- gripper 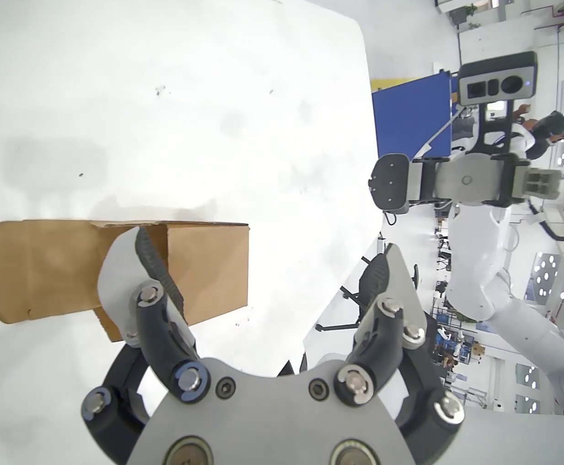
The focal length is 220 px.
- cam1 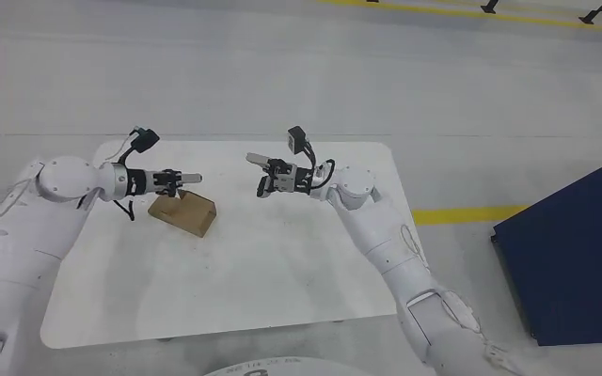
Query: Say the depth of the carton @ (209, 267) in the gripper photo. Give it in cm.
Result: ~17.8 centimetres
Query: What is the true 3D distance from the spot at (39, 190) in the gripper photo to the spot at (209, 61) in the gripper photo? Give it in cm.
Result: ~22.5 centimetres
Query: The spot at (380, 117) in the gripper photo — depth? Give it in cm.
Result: ~140.4 centimetres
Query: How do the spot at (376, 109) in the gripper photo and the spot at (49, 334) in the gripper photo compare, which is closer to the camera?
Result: The spot at (49, 334) in the gripper photo
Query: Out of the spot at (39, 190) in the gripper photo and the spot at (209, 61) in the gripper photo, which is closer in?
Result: The spot at (39, 190) in the gripper photo
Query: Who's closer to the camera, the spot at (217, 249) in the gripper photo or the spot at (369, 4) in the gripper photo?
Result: The spot at (217, 249) in the gripper photo
